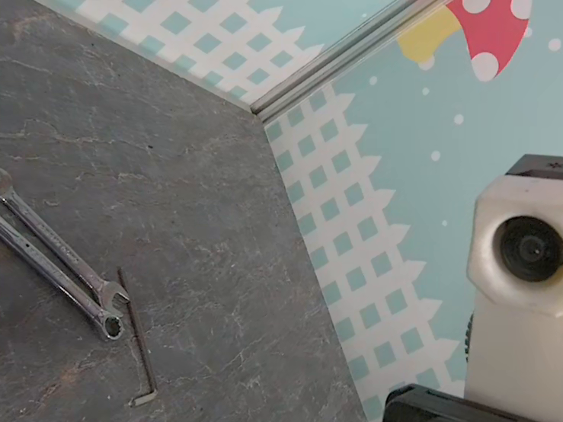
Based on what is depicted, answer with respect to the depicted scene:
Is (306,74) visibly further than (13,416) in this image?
Yes

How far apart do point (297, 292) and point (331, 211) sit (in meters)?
0.175

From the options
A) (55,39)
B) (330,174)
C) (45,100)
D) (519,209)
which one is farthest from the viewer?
(330,174)

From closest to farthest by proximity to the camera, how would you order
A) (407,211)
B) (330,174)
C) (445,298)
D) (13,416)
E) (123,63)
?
(13,416) → (123,63) → (445,298) → (407,211) → (330,174)

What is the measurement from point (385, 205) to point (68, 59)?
46.0cm

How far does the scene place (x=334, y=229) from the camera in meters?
0.856

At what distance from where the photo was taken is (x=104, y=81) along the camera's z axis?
626mm

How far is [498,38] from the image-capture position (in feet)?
2.405

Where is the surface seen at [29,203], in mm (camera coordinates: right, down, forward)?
(-196, -6, 476)

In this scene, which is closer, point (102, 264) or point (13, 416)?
point (13, 416)

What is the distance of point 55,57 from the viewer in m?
0.585

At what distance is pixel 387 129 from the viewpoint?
82.3 cm

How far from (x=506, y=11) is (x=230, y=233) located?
1.699 ft

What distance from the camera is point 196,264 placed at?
60.0 cm

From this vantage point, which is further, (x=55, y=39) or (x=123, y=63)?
(x=123, y=63)

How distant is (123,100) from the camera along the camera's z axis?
638 millimetres

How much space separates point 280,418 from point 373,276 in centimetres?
28.8

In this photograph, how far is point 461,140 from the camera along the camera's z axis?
0.747 m

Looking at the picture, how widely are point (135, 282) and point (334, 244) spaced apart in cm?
39.7

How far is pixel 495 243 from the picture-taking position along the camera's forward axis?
13.6 centimetres

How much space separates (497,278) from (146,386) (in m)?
0.399

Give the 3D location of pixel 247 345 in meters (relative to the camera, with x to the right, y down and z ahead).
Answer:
(-0.031, 0.141, 0.603)

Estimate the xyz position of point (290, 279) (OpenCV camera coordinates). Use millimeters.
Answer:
(20, 90, 741)
